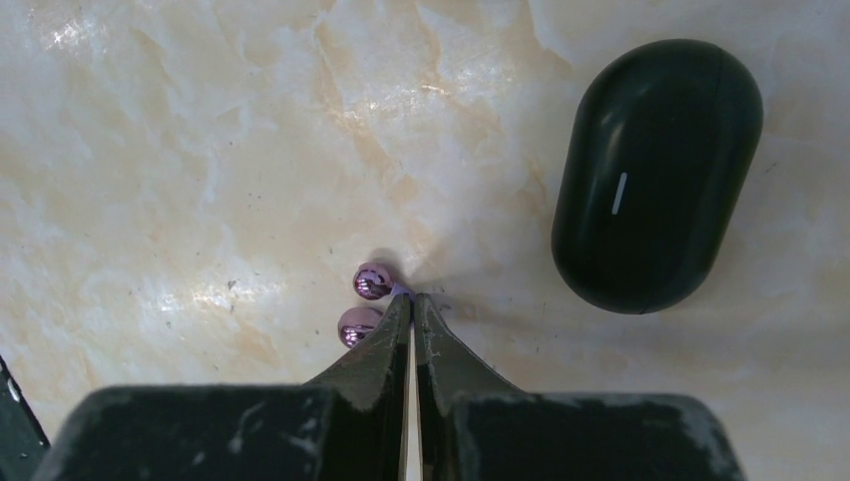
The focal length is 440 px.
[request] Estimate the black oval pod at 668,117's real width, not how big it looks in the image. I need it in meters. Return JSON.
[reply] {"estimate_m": 0.039}
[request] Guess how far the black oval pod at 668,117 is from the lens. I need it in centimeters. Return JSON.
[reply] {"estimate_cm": 9.2}
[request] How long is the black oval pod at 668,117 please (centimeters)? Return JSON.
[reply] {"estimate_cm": 6.5}
